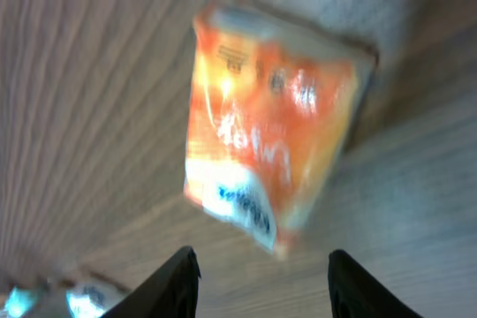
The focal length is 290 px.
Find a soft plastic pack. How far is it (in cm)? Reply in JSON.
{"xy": [282, 79], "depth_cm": 7.3}
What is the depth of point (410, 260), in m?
0.128
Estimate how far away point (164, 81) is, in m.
0.124
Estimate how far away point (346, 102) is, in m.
0.071
